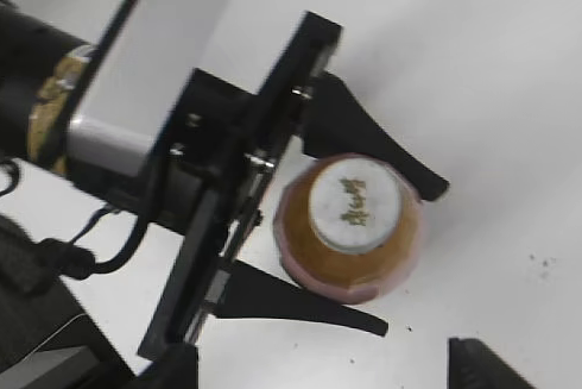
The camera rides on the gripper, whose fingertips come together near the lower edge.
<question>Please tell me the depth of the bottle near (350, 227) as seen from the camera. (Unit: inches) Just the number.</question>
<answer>7.0</answer>
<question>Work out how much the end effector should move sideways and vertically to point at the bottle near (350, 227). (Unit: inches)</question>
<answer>right 0.4, up 0.4</answer>
